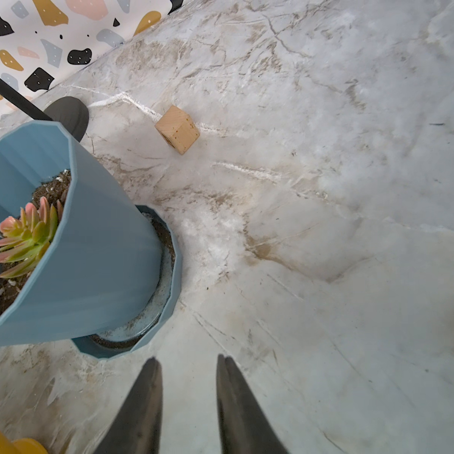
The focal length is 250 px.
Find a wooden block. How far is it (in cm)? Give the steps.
Location: (176, 128)
Endpoints: (167, 141), (189, 116)
Size in pixels = √((189 - 167)² + (141 - 116)²) = 33 px
Physical size ≈ 3.2 cm
Depth = focal length · physical size / size in pixels = 250 · 3.2 / 33 = 24.2 cm
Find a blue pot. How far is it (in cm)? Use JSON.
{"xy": [90, 284], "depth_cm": 14.8}
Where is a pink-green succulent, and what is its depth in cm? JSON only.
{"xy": [27, 232], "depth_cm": 17.3}
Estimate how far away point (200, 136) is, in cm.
27.6
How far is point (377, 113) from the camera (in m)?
0.207
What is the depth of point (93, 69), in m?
0.425
